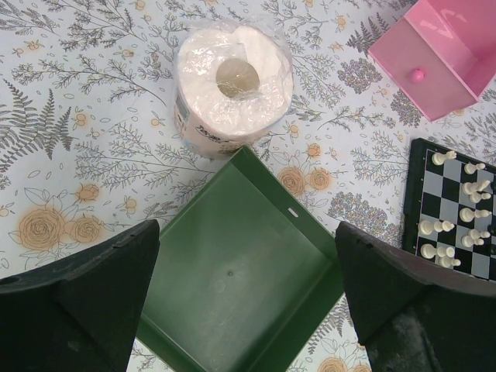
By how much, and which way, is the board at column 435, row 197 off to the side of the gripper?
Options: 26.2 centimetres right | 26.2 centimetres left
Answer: 26.2 centimetres right
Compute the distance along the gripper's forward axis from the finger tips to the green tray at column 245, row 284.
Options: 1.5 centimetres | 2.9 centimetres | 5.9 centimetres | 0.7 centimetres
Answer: 5.9 centimetres
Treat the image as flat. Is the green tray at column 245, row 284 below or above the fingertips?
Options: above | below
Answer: below
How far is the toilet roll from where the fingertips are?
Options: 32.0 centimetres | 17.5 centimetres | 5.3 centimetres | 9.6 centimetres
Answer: 17.5 centimetres
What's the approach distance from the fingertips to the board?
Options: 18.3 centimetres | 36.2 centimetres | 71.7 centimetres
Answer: 18.3 centimetres
